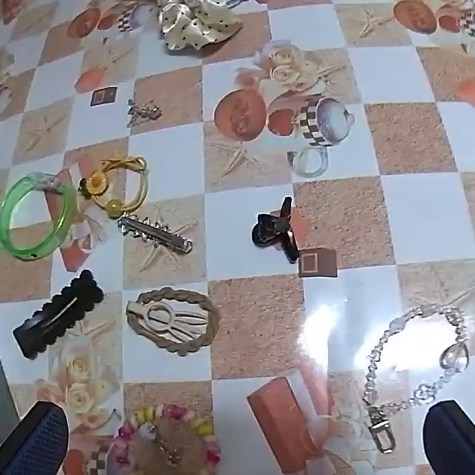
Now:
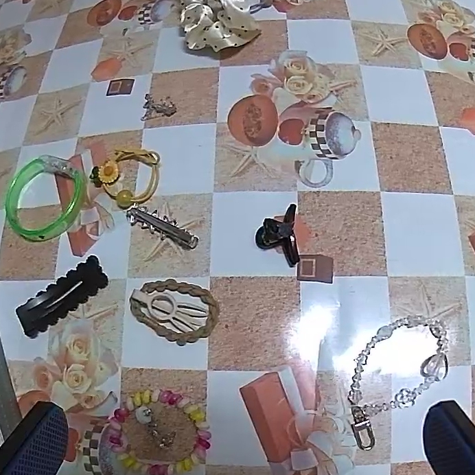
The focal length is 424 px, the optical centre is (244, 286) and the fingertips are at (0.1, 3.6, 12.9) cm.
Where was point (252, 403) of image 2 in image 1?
[262, 412]
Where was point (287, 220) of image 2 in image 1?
[283, 215]
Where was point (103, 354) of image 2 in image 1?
[104, 371]
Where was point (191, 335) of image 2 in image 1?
[192, 344]
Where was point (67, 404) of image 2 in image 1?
[71, 422]
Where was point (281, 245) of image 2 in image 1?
[280, 241]
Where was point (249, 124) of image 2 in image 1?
[237, 120]
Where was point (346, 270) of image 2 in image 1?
[351, 262]
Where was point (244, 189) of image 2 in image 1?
[236, 186]
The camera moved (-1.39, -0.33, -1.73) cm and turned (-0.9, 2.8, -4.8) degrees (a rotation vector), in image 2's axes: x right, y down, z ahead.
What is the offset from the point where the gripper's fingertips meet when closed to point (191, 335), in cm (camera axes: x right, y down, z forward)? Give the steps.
In image 1: (192, 344)
Lens distortion: small
Without the rotation = (192, 344) rotated by (0.9, -2.8, 4.8) degrees = (167, 332)
Shift in x = 167 - 191 = -24 px
Pixels from centre = 167 - 244 = -77 px
Depth = (focal length * move right - pixels from centre * move ahead) / shift = (424 * (-1.39) - (-77) * (-1.73)) / (-24) = (-589.36 - 133.21) / (-24) = -722.57 / (-24) = 30.1 cm
Right of the camera = (x - centre x) * depth / focal length = (191 - 244) * 30.1 / 424 = -3.8 cm
Down from the camera = (y - centre y) * depth / focal length = (335 - 286) * 30.1 / 424 = 3.5 cm
Offset = (right, down, depth) - fingertips = (-3.8, 3.5, 30.1) - (0.1, 3.6, 12.9) = (-3.9, -0.1, 17.2) cm
Between the fingers? no
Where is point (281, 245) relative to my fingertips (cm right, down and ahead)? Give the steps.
In image 1: (280, 241)
Lens distortion: small
Without the rotation = (280, 241) rotated by (0.9, -2.8, 4.8) degrees = (263, 237)
Shift in x = 263 - 281 = -18 px
Pixels from centre = 263 - 244 = 19 px
Depth = (focal length * move right - pixels from centre * move ahead) / shift = (424 * (-1.39) - 19 * (-1.73)) / (-18) = (-589.36 - (-32.87)) / (-18) = -556.49 / (-18) = 30.9 cm
Right of the camera = (x - centre x) * depth / focal length = (281 - 244) * 30.9 / 424 = 2.7 cm
Down from the camera = (y - centre y) * depth / focal length = (245 - 286) * 30.9 / 424 = -3.0 cm
Offset = (right, down, depth) - fingertips = (2.7, -3.0, 30.9) - (0.1, 3.6, 12.9) = (2.6, -6.6, 18.0) cm
Between the fingers? no
